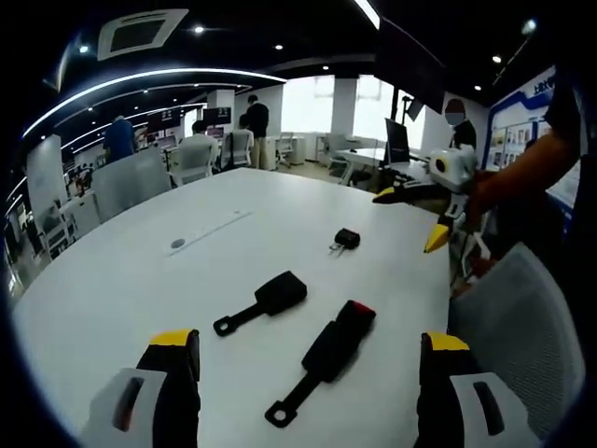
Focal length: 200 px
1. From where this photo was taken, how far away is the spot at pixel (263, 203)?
approximately 63.5 centimetres
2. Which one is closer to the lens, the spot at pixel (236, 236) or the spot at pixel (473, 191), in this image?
the spot at pixel (473, 191)
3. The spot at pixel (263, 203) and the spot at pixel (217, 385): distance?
approximately 55.1 centimetres
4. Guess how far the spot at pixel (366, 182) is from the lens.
approximately 247.4 centimetres
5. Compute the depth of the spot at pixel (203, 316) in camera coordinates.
approximately 25.9 centimetres
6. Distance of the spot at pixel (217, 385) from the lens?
approximately 17.2 centimetres
